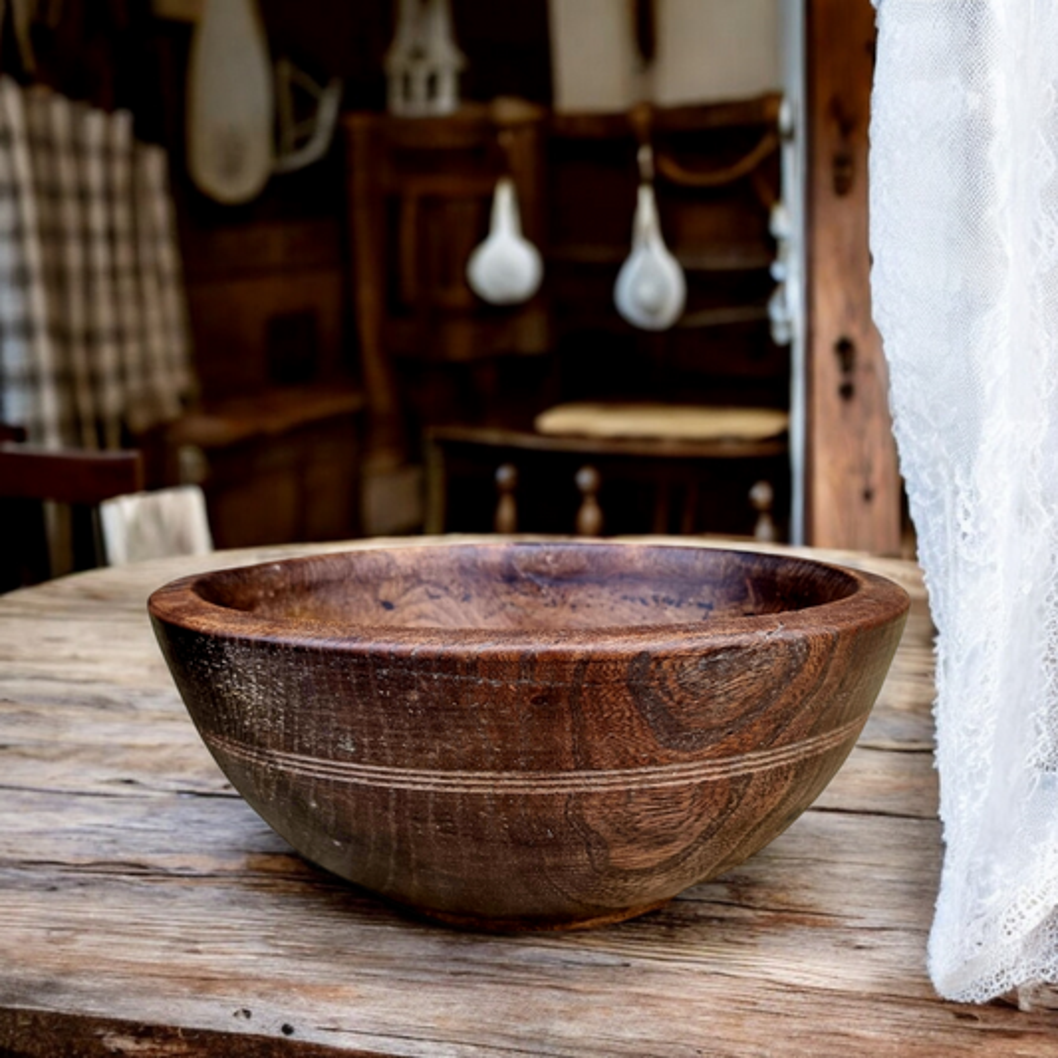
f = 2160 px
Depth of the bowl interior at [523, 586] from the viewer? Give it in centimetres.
Looks like 92.5 centimetres.
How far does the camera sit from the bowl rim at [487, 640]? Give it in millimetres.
Close to 785 millimetres.
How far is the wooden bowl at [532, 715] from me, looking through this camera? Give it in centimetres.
About 78.4 centimetres from the camera.
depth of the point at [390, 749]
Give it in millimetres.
Roughly 791 millimetres.
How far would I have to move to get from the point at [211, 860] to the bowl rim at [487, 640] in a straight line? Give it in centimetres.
About 16.7 centimetres, straight-line.
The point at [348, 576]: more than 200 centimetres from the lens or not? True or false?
false
